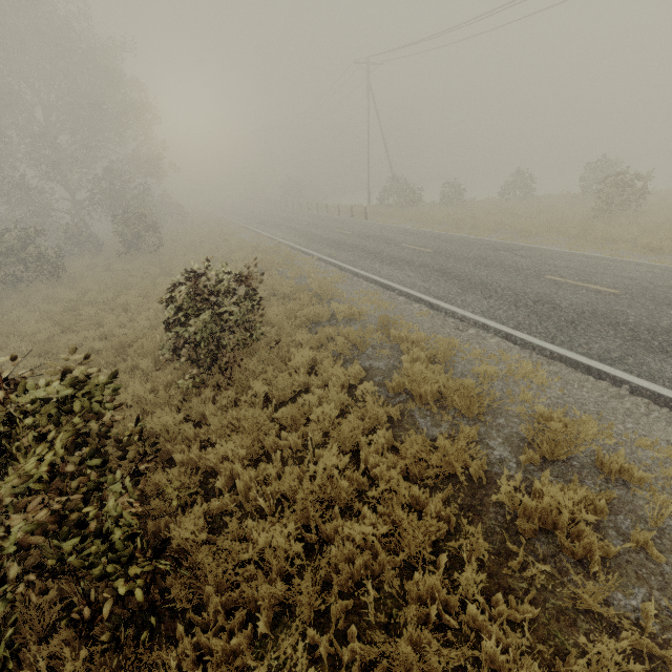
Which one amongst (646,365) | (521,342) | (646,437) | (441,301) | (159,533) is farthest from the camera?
(441,301)

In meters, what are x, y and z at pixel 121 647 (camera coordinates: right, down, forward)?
(-1.92, 2.79, 3.01)

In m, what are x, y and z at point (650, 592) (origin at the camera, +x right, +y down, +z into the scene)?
(3.04, 2.48, 3.25)

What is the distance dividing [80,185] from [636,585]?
3443 centimetres

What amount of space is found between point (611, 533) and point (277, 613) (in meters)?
3.77

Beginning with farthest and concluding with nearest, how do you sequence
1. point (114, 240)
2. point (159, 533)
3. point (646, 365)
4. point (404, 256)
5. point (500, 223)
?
point (114, 240) → point (500, 223) → point (404, 256) → point (646, 365) → point (159, 533)

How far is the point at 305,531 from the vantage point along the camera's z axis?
433 centimetres

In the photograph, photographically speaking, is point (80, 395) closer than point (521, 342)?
Yes

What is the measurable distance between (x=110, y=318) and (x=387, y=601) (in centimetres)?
1183

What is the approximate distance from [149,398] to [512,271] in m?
11.1

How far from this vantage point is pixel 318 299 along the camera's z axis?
11500 millimetres

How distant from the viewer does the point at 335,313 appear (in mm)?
10273

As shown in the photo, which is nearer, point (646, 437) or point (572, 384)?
point (646, 437)

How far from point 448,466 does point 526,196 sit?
2960cm

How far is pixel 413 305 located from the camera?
10.2 m

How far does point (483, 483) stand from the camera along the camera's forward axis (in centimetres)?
438

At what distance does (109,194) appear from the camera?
24531mm

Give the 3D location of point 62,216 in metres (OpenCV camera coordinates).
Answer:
(-19.55, -8.52, 24.02)

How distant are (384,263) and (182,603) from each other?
40.9ft

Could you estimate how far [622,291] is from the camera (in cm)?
884

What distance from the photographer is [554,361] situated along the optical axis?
22.1ft

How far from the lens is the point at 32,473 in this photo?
2637mm

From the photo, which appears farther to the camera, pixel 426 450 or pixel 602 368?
pixel 602 368
